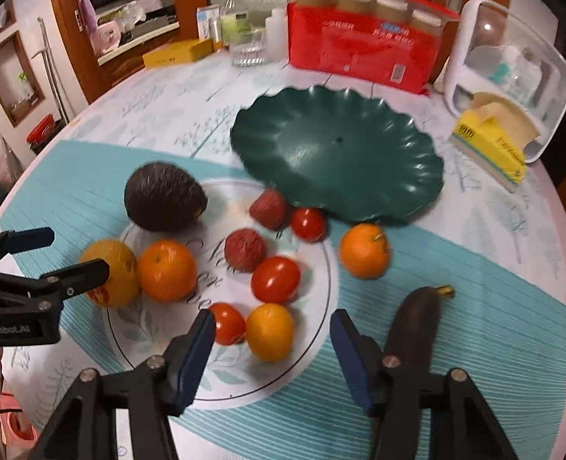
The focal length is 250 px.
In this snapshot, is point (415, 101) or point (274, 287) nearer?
point (274, 287)

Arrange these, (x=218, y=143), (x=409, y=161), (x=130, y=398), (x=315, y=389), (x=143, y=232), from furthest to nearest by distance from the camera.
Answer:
(x=218, y=143)
(x=409, y=161)
(x=143, y=232)
(x=315, y=389)
(x=130, y=398)

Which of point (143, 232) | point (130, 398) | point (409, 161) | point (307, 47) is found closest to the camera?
point (130, 398)

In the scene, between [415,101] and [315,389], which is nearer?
[315,389]

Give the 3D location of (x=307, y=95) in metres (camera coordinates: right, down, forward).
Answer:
(0.037, -0.193, 0.309)

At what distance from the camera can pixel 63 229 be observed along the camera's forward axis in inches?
8.21

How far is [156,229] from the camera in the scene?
180 mm

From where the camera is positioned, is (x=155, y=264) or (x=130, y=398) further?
(x=155, y=264)

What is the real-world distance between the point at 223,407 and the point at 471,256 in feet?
0.858

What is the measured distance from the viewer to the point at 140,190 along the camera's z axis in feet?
0.540

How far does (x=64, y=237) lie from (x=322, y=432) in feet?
1.067

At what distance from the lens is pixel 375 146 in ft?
0.871

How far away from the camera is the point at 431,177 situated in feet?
0.730

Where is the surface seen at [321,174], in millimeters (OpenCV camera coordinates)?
(38, -56, 237)

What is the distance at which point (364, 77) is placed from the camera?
1.306 ft

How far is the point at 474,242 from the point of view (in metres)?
0.204

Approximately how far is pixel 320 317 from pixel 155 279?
0.119 m

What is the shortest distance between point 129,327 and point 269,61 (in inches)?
22.05

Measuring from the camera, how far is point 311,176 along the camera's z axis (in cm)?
23.5

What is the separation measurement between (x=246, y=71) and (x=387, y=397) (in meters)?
0.529

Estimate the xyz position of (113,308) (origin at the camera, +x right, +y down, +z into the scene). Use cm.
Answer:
(-14.4, 6.4, 16.3)

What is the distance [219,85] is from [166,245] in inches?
13.96

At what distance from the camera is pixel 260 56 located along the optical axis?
42.6 cm
